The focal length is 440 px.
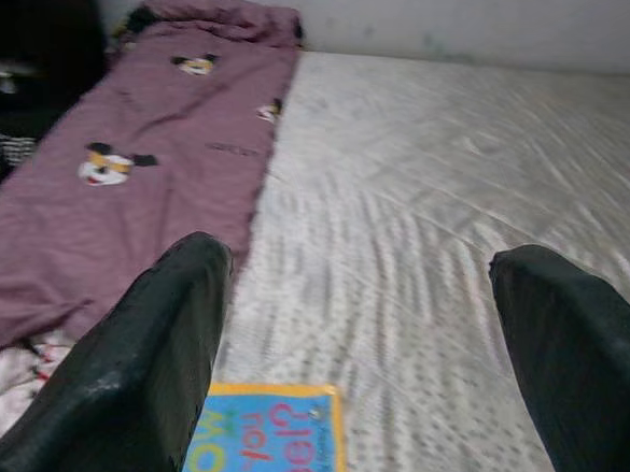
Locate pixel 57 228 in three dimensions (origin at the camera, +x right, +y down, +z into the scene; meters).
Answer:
(-0.362, -0.011, 0.623)

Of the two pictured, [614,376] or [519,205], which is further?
[519,205]

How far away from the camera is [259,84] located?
1028 mm

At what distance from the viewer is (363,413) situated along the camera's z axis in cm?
45.9

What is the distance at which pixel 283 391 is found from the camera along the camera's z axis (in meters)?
0.464

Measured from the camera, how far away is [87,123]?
85.6cm

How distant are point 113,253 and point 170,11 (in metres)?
0.903

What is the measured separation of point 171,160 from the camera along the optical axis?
0.776 m

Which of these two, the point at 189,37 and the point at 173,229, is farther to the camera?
the point at 189,37

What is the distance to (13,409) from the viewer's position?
1.295ft

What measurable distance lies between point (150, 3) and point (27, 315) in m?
1.080

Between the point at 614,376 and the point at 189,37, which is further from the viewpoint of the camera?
the point at 189,37

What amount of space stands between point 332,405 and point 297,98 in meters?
0.785

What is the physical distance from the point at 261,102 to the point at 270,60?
238 millimetres

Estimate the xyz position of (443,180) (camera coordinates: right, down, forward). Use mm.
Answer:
(240, -105, 816)

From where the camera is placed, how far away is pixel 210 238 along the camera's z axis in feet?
0.310

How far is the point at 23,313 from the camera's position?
0.430m

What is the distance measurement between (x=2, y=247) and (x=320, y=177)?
48.6cm

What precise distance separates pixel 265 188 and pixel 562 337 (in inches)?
27.78

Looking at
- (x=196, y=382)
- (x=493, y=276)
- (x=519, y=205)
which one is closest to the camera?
(x=196, y=382)

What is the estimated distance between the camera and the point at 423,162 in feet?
2.821

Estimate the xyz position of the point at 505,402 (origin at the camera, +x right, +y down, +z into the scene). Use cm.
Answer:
(20.9, 18.3, 47.5)

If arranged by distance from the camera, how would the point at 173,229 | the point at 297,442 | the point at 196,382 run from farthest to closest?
the point at 173,229 > the point at 297,442 > the point at 196,382
